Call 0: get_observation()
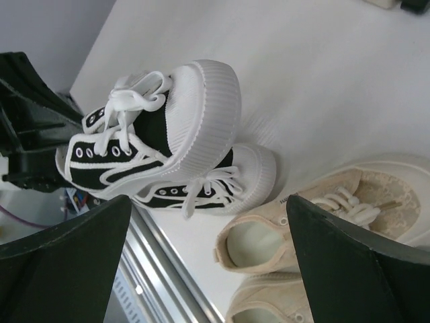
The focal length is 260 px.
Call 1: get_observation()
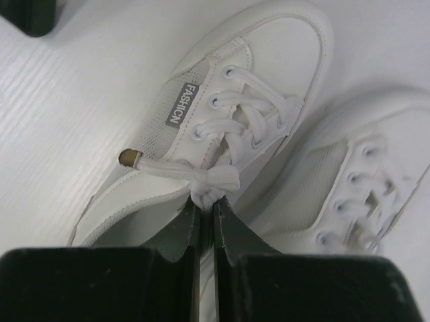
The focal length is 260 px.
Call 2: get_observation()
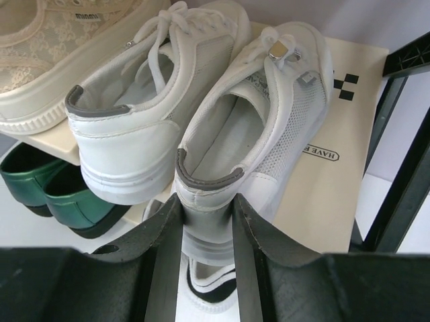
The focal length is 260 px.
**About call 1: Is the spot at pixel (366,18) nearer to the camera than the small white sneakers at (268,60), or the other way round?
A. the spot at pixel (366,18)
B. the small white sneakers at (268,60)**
B. the small white sneakers at (268,60)

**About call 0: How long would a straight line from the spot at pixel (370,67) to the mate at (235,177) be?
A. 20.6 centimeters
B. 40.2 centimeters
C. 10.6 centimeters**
A. 20.6 centimeters

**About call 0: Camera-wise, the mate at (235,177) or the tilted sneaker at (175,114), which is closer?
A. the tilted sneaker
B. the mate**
A. the tilted sneaker

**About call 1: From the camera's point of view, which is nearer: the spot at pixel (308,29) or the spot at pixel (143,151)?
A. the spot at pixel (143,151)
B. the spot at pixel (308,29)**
A. the spot at pixel (143,151)

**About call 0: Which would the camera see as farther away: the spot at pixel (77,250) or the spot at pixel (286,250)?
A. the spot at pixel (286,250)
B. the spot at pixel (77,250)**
A. the spot at pixel (286,250)

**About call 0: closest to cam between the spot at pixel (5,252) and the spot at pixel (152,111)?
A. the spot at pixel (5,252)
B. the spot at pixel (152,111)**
A. the spot at pixel (5,252)

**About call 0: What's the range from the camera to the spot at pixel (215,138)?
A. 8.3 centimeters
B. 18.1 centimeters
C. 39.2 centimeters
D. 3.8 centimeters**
B. 18.1 centimeters

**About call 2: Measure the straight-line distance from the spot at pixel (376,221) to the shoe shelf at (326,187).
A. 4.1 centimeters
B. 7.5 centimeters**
A. 4.1 centimeters

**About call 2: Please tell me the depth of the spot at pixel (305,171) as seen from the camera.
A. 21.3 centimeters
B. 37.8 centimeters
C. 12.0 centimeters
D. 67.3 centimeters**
A. 21.3 centimeters

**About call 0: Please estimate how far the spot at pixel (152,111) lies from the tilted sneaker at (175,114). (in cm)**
2.3 centimeters

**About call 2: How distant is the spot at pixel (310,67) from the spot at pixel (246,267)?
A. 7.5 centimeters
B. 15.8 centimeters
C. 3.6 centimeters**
B. 15.8 centimeters

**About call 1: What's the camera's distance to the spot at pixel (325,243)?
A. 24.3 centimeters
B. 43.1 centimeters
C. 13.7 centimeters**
C. 13.7 centimeters

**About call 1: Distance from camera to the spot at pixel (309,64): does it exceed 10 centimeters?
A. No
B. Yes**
B. Yes

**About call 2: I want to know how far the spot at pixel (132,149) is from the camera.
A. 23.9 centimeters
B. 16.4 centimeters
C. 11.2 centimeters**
B. 16.4 centimeters

